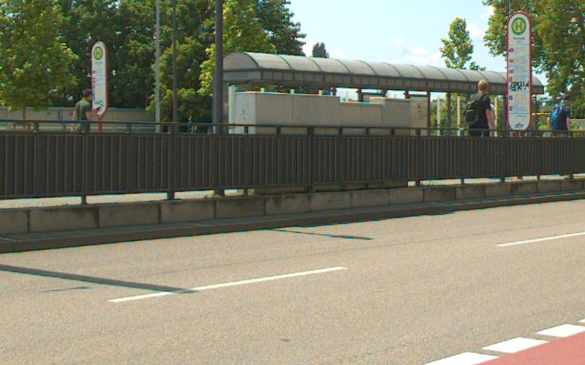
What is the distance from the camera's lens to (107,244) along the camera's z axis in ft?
46.2

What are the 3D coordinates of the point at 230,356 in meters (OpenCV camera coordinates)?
(-0.38, 1.04, 7.74)

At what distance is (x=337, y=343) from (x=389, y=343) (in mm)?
355

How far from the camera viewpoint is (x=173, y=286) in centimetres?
1070

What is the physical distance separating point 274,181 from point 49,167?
12.9 feet

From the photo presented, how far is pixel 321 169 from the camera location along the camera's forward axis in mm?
18154

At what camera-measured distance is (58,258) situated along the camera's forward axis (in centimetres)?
1272

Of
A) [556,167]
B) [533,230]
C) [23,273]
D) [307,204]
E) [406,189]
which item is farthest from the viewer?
[556,167]

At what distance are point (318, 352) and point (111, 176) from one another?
300 inches

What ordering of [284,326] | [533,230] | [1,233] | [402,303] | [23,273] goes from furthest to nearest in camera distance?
[533,230]
[1,233]
[23,273]
[402,303]
[284,326]

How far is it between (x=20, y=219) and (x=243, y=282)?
3.85 meters

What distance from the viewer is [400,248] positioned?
13.9m

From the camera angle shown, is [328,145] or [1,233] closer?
[1,233]

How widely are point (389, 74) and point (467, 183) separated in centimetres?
1739

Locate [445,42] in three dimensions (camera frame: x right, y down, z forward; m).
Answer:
(9.60, -8.40, 75.06)

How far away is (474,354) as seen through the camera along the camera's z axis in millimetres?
7853

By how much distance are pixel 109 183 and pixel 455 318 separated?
272 inches

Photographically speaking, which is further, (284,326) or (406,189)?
(406,189)

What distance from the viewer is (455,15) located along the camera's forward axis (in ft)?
245

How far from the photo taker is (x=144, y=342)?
8.14 m

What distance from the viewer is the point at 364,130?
62.8 feet

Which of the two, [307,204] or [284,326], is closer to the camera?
[284,326]

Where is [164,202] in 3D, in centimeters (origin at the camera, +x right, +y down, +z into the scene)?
(-161, 23, 1554)
